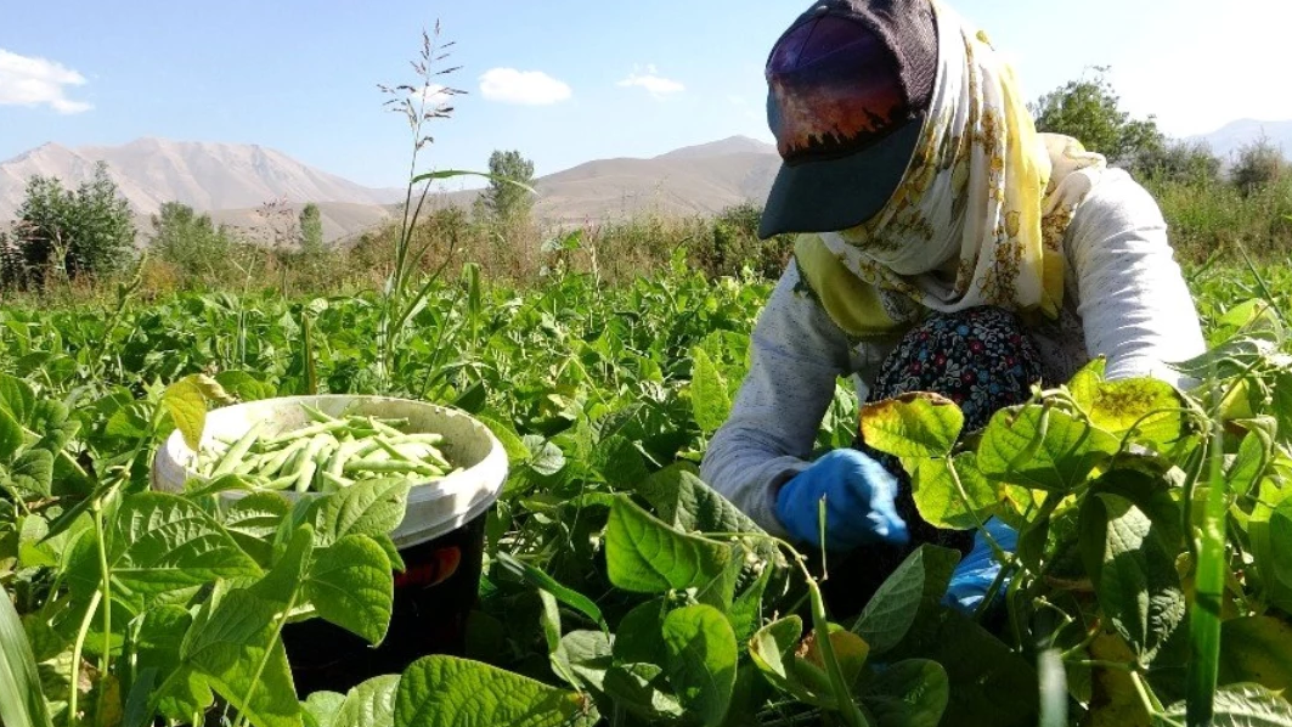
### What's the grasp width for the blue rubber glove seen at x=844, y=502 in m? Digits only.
0.10

